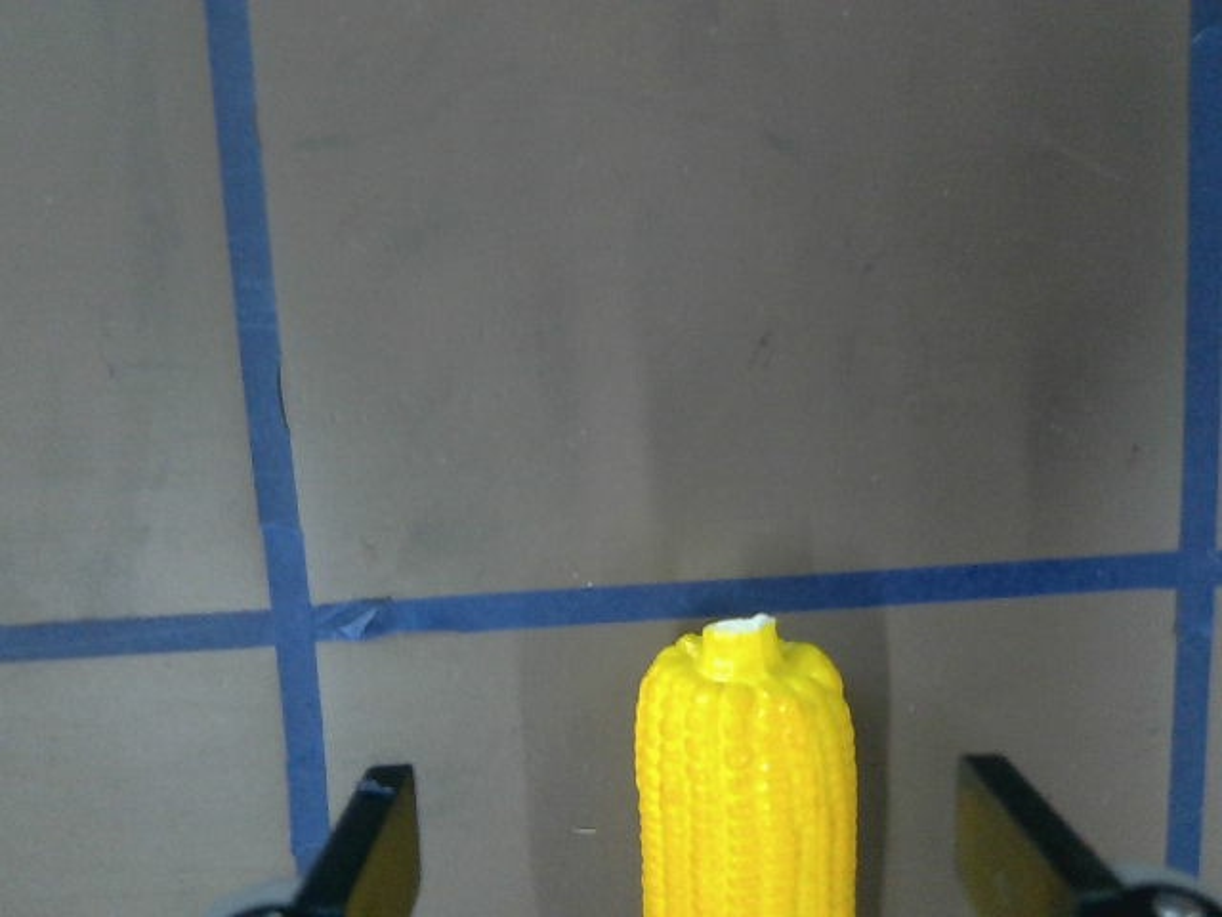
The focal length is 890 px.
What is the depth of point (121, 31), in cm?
20.5
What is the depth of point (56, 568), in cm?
22.2
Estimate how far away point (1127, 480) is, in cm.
22.8
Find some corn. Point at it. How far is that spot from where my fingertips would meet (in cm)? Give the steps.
Where the fingertips would meet: pixel (681, 780), depth ≈ 16.0 cm
Corn: pixel (745, 726), depth ≈ 19.0 cm
Forward = object depth - fingertip depth = 19.0 - 16.0 = 3.0 cm
Right of the fingertips ≈ 1.6 cm
Down from the fingertips ≈ -0.1 cm
Total distance = sqrt(forward^2 + right^2 + down^2) = sqrt(3.0^2 + 1.6^2 + (-0.1)^2) = 3.4 cm
